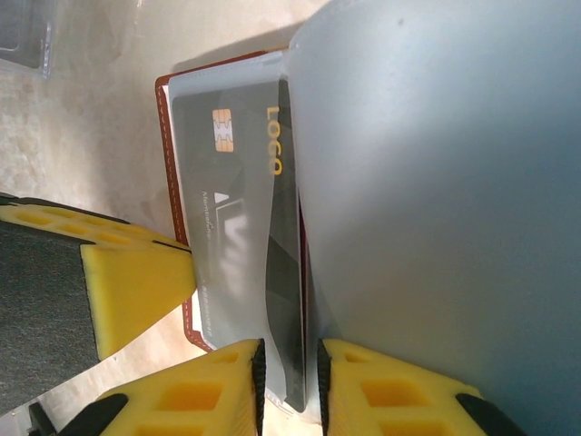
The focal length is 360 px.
Between pixel <387, 94> and pixel <102, 200>, the one lying at greater depth is pixel <102, 200>.
The distance of pixel <102, 200> from pixel <387, 94> is about eighteen centimetres.
From the lens, pixel <7, 216> is about eleven centimetres away.
In the real scene, pixel <412, 251> and pixel <7, 216> are separated by eleven centimetres, point to point.
